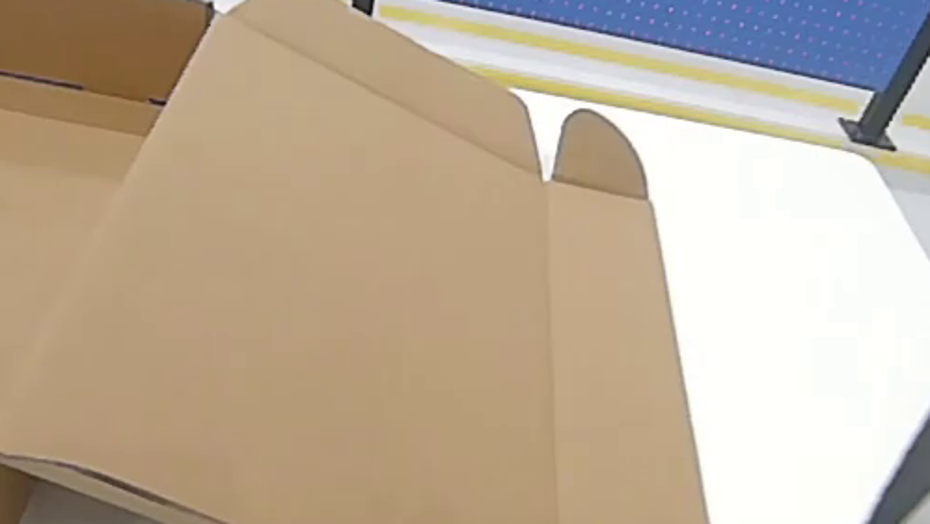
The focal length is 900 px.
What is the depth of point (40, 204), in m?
0.437
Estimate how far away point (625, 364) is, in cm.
42.2
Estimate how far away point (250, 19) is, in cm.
47.1
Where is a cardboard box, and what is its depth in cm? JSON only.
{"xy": [343, 342], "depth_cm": 34.7}
